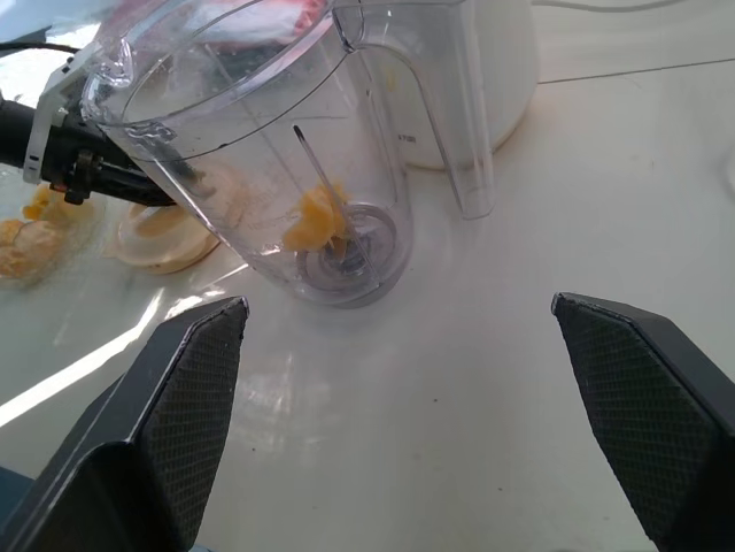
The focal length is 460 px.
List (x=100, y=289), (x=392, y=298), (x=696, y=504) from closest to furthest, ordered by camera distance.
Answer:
(x=696, y=504)
(x=392, y=298)
(x=100, y=289)

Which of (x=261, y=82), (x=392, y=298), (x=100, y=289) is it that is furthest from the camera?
(x=100, y=289)

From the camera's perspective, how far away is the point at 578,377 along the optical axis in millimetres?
95

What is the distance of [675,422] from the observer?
0.063 m

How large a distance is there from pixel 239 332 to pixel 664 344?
0.250 feet

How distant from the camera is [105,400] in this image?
62 millimetres

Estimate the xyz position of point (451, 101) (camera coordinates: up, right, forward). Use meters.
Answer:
(0.072, 0.037, 0.187)

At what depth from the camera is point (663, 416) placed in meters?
0.066

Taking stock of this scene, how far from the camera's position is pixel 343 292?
301 millimetres

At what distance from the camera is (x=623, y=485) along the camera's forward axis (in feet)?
0.255

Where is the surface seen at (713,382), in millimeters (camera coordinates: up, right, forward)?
(-14, 48, 62)

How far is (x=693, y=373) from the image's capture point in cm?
6.3

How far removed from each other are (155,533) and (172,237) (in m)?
0.349

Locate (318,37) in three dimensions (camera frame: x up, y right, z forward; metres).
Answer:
(0.076, -0.014, 0.144)

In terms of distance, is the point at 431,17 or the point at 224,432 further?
the point at 431,17

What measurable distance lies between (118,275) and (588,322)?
16.22 inches

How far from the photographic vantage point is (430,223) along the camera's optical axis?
0.315 metres

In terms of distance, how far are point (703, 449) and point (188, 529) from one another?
2.78 inches

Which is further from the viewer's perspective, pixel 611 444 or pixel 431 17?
pixel 431 17

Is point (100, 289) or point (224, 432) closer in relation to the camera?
point (224, 432)

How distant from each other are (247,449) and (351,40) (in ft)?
0.751

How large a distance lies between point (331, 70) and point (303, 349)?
0.184 meters

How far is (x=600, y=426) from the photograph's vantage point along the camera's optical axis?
0.279ft
